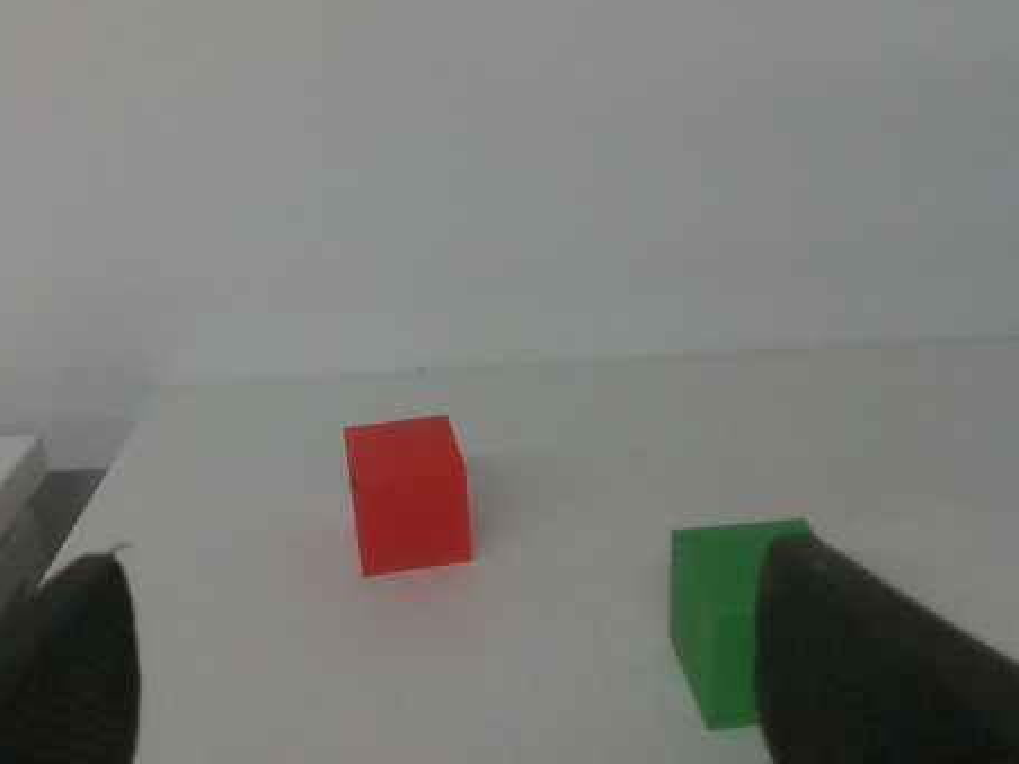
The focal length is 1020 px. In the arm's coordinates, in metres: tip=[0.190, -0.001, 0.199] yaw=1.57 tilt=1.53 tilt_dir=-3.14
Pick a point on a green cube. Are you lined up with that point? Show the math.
Green cube: at (729, 620)
Where the gripper would land, going straight down: below the image
Offset right in the image ≈ 0.090 m
Offset up in the image ≈ 0.169 m
Image right, in the arm's axes = (cos(yaw), sin(yaw)) = (cos(1.57), sin(1.57)) = (0.001, 1.000)
Image up, in the arm's axes = (-sin(yaw), cos(yaw)) = (-1.000, 0.001)
Move = offset right × image right + offset up × image up = 0.090 × (0.001, 1.000) + 0.169 × (-1.000, 0.001) = (-0.169, 0.090) m
Target = tip + move = (0.190, -0.001) + (-0.169, 0.090) = (0.021, 0.089) m
Distance to move = √((-0.169)² + 0.090²) = 0.191 m
Lined up (within 0.02 m)? 0.191 ≥ 0.02, so no
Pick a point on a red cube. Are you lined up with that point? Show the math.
Red cube: at (409, 494)
Where the gripper would land, going straight down: below the image
Offset right in the image ≈ -0.014 m
Offset up in the image ≈ 0.274 m
Image right, in the arm's axes = (cos(yaw), sin(yaw)) = (cos(1.57), sin(1.57)) = (0.001, 1.000)
Image up, in the arm's axes = (-sin(yaw), cos(yaw)) = (-1.000, 0.001)
Move = offset right × image right + offset up × image up = -0.014 × (0.001, 1.000) + 0.274 × (-1.000, 0.001) = (-0.274, -0.014) m
Target = tip + move = (0.190, -0.001) + (-0.274, -0.014) = (-0.084, -0.015) m
Distance to move = √((-0.274)² + (-0.014)²) = 0.274 m
Lined up (within 0.02 m)? 0.274 ≥ 0.02, so no
